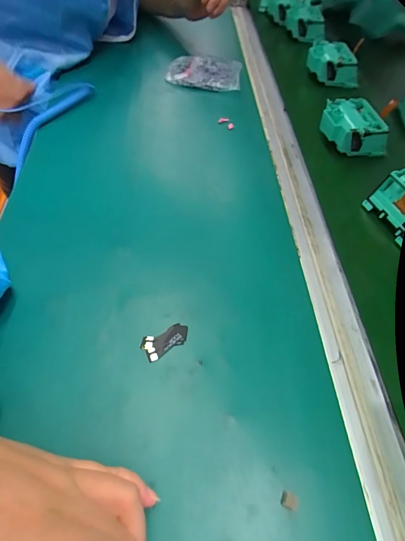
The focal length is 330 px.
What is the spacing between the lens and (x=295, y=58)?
0.726m

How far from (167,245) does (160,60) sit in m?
0.331

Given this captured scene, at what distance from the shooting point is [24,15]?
17.63 inches

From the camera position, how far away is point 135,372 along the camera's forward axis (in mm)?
258

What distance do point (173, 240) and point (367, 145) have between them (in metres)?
0.309

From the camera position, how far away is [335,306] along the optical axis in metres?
0.304

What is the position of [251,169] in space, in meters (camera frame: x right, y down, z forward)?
(0.068, -0.141, 0.466)

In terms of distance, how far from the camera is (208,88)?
53.5 cm

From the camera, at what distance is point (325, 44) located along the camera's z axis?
0.608 meters

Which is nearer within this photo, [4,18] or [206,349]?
[206,349]

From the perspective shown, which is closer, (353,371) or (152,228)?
(353,371)

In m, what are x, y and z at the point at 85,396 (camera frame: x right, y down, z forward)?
(-0.087, 0.093, 0.248)

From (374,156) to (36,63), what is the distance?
0.513 m

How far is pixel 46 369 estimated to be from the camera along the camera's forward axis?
0.857 ft

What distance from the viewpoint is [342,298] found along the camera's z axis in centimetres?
31.3

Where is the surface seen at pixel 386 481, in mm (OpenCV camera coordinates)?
(123, 141, 223)

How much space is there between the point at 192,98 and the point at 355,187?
29.0 centimetres

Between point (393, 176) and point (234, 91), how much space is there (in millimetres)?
287

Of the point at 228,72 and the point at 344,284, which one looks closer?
the point at 344,284

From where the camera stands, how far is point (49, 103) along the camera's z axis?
19.37 inches

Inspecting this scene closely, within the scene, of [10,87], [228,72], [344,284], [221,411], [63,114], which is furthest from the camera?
[228,72]

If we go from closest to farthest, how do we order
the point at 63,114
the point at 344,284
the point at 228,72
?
the point at 344,284 < the point at 63,114 < the point at 228,72

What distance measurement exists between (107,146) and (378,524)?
524 millimetres
